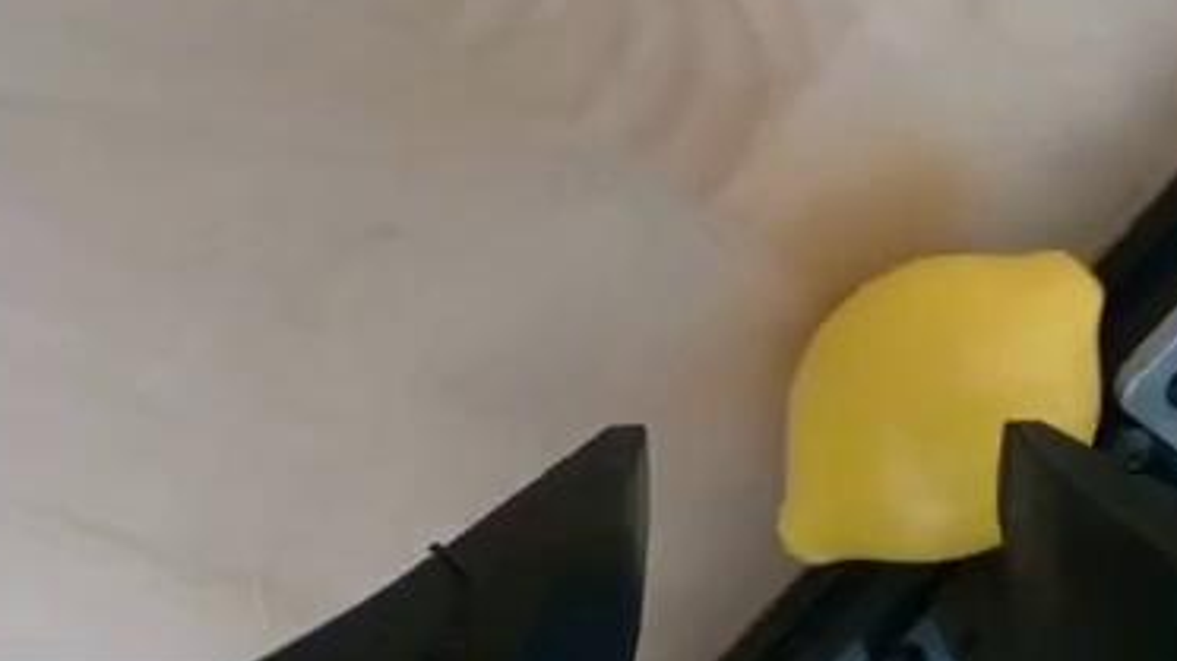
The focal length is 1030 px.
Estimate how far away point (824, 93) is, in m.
0.153
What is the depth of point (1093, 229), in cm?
17.8
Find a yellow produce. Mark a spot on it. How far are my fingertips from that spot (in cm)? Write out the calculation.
Where the fingertips would meet: at (823, 466), depth ≈ 10.9 cm
Yellow produce: at (938, 412), depth ≈ 14.8 cm
Ahead = object depth - fingertip depth = 14.8 - 10.9 = 3.9 cm
Right of the fingertips ≈ 2.0 cm
Down from the fingertips ≈ -0.1 cm
Total distance = √(ahead² + right² + down²) = √(3.9² + 2.0² + (-0.1)²) = 4.4 cm
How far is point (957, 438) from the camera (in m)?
0.148
